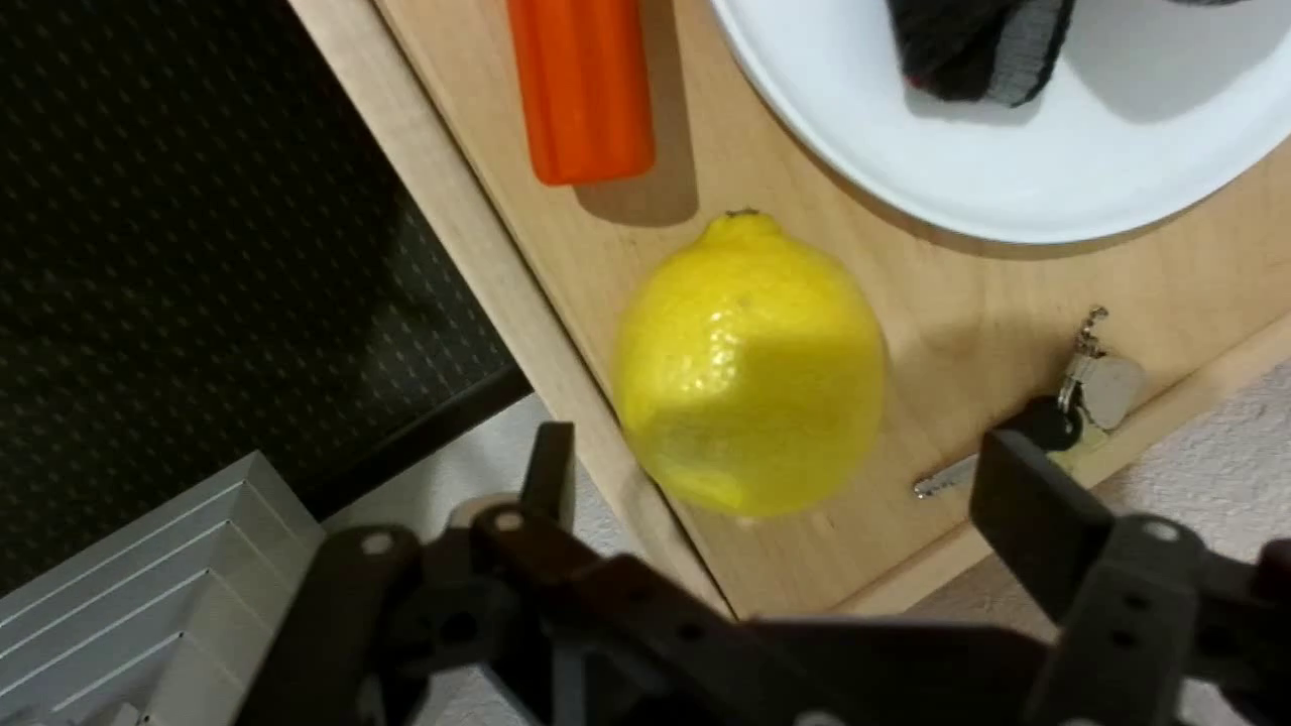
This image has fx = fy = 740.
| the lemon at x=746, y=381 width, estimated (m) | 0.07 |
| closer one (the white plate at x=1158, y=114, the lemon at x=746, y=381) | lemon |
